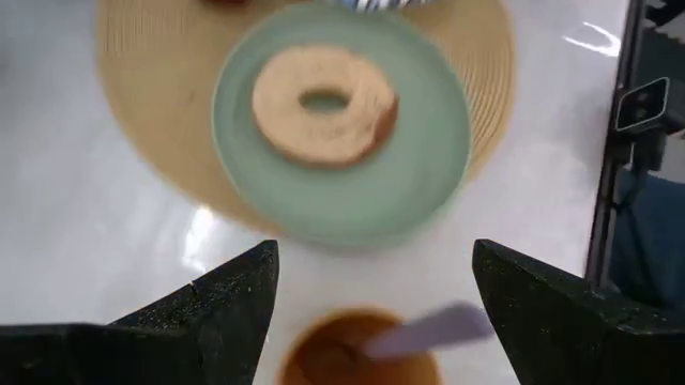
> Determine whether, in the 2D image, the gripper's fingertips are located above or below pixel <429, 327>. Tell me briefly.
The gripper's fingertips appear above pixel <429, 327> in the 2D image.
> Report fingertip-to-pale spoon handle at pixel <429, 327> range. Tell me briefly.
2.3 inches from the fingertips.
